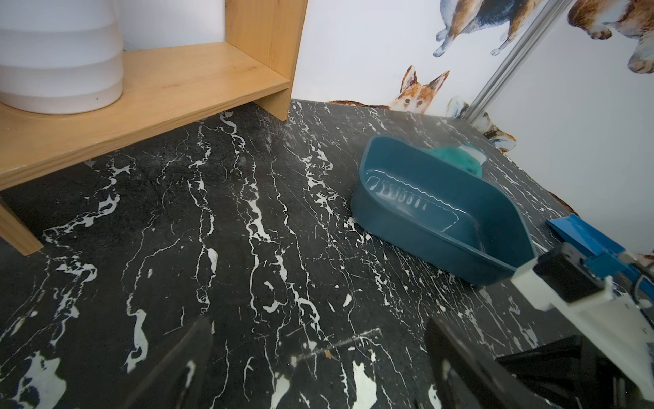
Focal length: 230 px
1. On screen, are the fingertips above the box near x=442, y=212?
no
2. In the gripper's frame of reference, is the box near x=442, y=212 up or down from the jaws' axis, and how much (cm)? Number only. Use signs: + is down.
10.7
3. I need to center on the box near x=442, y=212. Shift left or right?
right
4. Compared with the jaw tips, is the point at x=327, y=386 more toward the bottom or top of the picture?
bottom
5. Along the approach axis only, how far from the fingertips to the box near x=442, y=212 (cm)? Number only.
27.6
